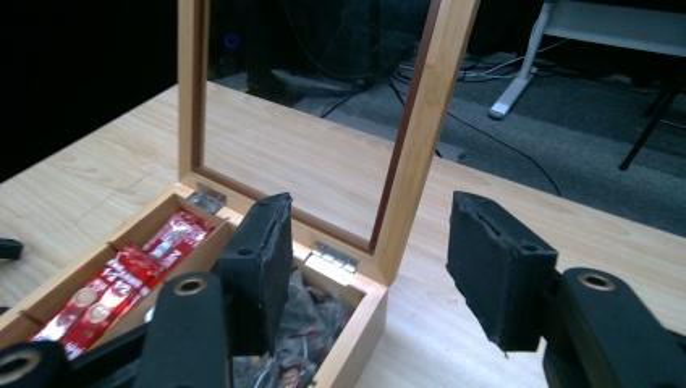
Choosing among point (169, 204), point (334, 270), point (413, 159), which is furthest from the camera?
point (169, 204)

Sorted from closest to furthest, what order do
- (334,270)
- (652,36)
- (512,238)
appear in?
(512,238), (334,270), (652,36)

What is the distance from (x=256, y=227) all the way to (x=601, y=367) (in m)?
0.067

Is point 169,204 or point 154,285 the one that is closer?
point 154,285

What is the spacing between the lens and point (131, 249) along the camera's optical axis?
295 mm

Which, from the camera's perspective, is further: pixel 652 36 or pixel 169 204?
pixel 652 36

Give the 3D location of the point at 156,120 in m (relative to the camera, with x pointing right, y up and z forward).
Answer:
(-0.290, 0.115, 0.546)

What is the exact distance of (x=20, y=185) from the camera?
0.458 m

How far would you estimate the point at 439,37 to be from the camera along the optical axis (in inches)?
7.57

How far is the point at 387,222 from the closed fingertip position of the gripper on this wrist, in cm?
13.0

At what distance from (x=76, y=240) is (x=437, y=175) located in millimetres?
422

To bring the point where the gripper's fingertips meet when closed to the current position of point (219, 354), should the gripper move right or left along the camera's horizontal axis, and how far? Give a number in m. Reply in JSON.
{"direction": "left", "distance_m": 0.027}

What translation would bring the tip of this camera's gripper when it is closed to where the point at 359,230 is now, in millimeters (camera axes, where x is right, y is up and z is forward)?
(4, -21, 152)

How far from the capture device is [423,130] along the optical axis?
21.0 centimetres

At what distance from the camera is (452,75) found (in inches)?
7.65

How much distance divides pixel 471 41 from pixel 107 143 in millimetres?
1912

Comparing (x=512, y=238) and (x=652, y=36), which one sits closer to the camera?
(x=512, y=238)

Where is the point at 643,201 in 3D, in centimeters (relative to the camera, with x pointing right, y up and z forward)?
(103.8, -2.5, 120.4)

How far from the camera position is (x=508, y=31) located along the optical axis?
6.043ft

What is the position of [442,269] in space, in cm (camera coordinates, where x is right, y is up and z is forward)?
(9.7, -7.3, 34.2)

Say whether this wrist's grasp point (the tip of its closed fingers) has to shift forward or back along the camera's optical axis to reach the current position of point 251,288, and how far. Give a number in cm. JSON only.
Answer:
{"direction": "back", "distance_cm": 4.2}

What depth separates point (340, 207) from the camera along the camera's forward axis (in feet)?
0.885

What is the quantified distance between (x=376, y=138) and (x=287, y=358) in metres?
0.162

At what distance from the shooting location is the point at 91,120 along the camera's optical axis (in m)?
1.111

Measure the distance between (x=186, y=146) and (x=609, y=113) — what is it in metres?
1.837

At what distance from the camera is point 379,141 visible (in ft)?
0.819

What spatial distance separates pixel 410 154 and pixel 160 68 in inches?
52.85
